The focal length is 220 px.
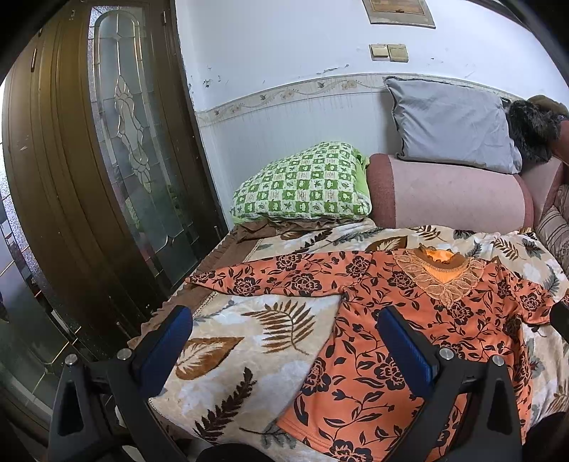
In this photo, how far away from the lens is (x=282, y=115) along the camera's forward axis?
3.034 feet

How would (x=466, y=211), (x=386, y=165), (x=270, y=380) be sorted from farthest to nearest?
(x=386, y=165) > (x=466, y=211) > (x=270, y=380)

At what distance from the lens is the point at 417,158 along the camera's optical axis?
688 millimetres

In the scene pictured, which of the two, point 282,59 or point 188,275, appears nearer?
point 282,59

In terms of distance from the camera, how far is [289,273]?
1.846ft

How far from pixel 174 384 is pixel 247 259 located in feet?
1.357

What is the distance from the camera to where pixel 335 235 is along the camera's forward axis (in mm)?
657

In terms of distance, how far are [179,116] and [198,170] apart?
1.067ft

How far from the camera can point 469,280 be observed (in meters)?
0.390

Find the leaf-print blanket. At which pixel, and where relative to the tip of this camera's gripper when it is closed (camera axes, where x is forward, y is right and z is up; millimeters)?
(249, 338), offset (273, -68, -153)

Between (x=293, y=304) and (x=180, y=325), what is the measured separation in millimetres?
399

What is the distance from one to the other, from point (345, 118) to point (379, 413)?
40.47 inches

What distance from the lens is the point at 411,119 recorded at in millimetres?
637

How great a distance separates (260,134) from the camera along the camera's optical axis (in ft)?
3.319

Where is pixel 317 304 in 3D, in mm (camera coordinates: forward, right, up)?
(461, 72, -131)

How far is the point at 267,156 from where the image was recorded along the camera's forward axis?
1.067 meters

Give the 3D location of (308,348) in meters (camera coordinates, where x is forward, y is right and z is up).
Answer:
(0.361, 0.044, -0.188)

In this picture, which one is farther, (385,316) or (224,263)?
(224,263)
